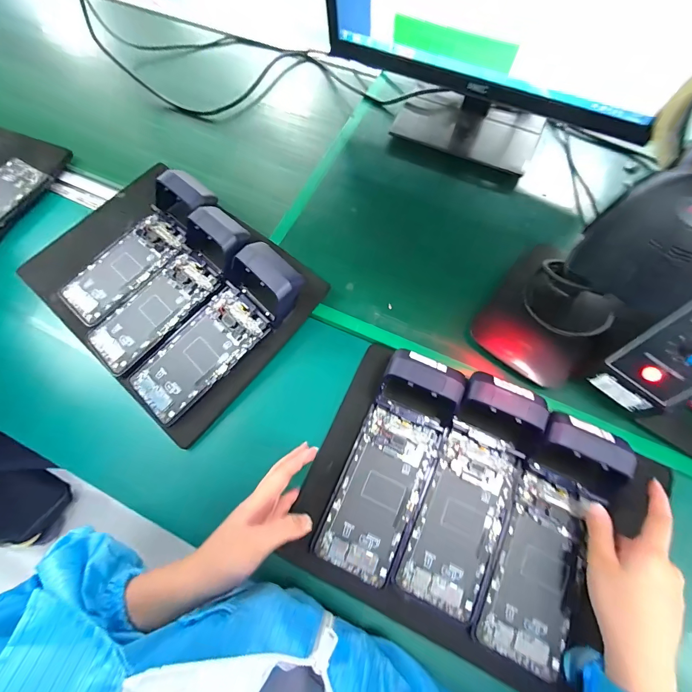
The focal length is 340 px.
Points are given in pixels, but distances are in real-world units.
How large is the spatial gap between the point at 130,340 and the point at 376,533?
1.142 ft

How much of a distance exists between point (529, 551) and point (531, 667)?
88 mm

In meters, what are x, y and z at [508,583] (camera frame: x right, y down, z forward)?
(0.150, 0.220, 0.316)

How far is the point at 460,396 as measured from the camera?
1.116 feet

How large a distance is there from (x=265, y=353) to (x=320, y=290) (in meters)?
0.100

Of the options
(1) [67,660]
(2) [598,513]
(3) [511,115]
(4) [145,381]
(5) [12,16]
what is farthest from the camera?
(5) [12,16]

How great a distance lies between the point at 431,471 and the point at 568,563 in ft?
0.480

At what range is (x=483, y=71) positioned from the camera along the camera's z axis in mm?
433

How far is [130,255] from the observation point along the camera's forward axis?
1.447ft

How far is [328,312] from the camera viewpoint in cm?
41.6

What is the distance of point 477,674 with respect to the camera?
0.303 meters

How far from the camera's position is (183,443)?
1.239 feet

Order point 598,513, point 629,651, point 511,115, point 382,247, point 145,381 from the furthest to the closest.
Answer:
point 511,115, point 382,247, point 145,381, point 598,513, point 629,651

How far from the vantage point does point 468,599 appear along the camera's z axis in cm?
31.2

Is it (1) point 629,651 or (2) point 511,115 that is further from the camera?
(2) point 511,115

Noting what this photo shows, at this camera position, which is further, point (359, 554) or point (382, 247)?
point (382, 247)

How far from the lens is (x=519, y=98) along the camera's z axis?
454mm

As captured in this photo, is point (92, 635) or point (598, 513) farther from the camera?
point (598, 513)

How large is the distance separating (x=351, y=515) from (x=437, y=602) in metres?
0.106

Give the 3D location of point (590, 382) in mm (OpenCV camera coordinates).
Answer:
(262, 39, 366)

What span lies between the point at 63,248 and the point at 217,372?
0.306 meters

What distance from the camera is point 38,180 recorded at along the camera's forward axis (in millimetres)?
493

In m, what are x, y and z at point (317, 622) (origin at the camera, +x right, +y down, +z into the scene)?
(-0.020, 0.193, 0.237)
